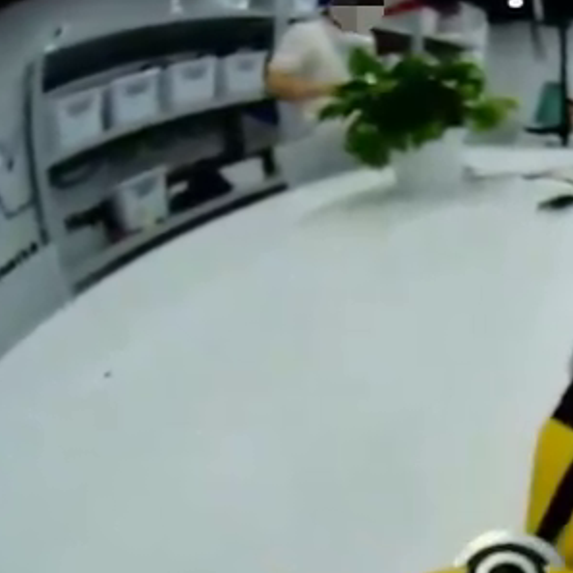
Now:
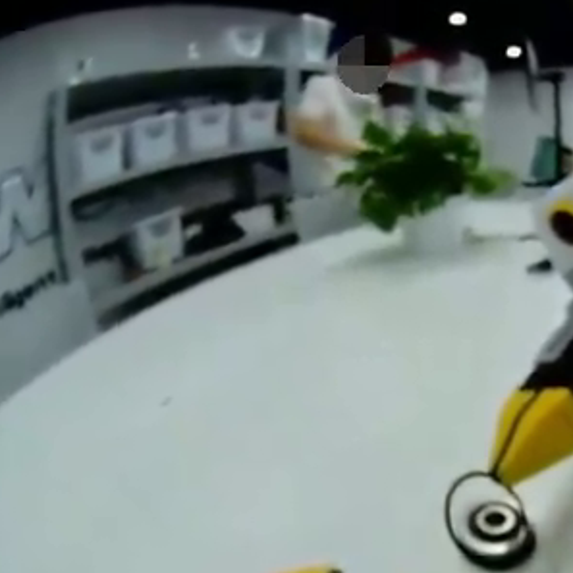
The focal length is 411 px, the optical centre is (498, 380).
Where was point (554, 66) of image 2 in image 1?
[559, 16]
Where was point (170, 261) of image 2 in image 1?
[155, 221]
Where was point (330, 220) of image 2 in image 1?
[320, 164]
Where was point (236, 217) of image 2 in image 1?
[223, 171]
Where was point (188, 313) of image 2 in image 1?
[155, 270]
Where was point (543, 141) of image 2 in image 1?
[548, 88]
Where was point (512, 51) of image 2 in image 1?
[514, 1]
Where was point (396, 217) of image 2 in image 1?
[388, 152]
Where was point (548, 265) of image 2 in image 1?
[566, 201]
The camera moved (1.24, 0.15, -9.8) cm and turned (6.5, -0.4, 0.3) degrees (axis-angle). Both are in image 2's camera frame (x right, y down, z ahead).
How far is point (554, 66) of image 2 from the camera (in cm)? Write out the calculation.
Same point in image 1: (559, 16)
Lens distortion: too large to triangulate
Estimated depth ≈ 365.9 cm
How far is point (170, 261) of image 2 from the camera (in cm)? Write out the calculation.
Same point in image 1: (155, 221)
Lens distortion: too large to triangulate
Estimated depth ≈ 158.0 cm
